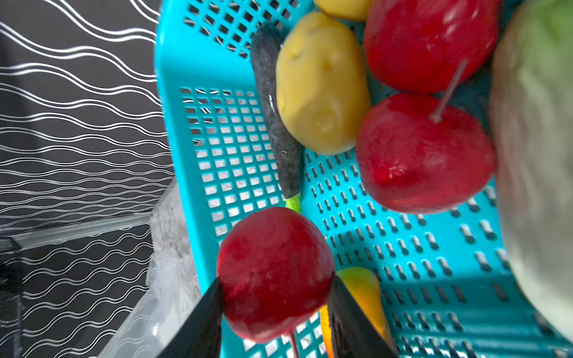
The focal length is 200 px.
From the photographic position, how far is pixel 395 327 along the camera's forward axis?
5.87 inches

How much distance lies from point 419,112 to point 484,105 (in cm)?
5.5

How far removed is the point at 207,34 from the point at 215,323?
0.227m

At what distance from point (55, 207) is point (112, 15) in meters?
0.534

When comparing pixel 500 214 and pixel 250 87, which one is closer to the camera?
pixel 500 214

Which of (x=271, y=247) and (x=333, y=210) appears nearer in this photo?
(x=271, y=247)

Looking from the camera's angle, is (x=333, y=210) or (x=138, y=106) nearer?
(x=333, y=210)

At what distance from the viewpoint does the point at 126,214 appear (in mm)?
685

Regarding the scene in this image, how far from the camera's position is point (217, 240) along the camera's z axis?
0.153 meters

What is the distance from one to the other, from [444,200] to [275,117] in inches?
5.25

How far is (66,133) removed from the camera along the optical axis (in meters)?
0.305

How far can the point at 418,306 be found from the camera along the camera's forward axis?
0.451 ft

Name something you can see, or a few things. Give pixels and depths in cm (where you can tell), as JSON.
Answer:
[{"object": "red tomato", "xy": [275, 266], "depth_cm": 7.7}, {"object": "pale green vegetable", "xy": [539, 148]}, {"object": "potato", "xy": [322, 89], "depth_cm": 12.6}, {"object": "teal basket", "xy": [236, 173]}, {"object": "dark cucumber", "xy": [276, 118]}]

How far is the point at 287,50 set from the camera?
142mm

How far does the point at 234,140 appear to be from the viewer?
19.2cm

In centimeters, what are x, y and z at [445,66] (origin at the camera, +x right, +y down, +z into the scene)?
(7.5, -4.4, 8.9)

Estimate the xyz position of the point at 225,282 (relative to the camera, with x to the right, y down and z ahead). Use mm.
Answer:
(-20, 41, 80)

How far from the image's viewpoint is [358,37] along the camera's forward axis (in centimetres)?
14.5
